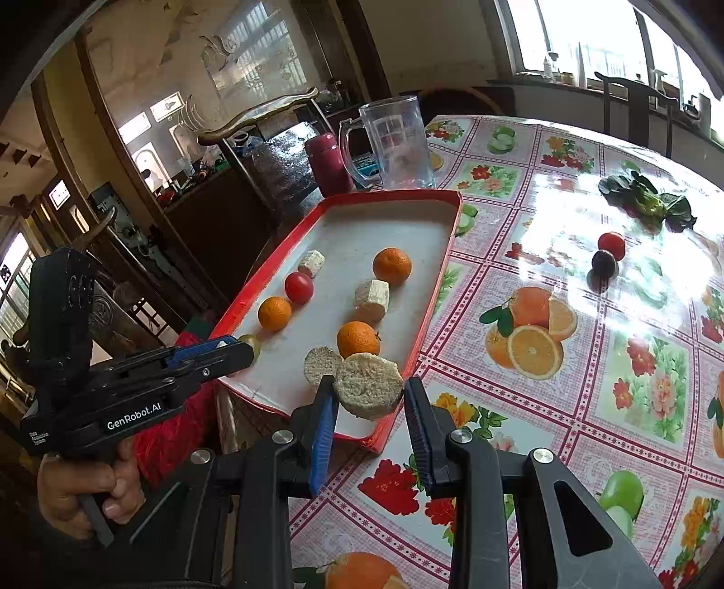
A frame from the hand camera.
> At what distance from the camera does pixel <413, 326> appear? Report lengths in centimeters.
Estimated at 23.0cm.
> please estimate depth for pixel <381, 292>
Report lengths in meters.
0.234m or so.
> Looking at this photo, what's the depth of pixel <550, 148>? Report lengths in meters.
It's about 0.337m away.
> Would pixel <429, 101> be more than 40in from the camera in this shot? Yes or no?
yes
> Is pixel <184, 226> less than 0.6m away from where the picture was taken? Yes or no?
no
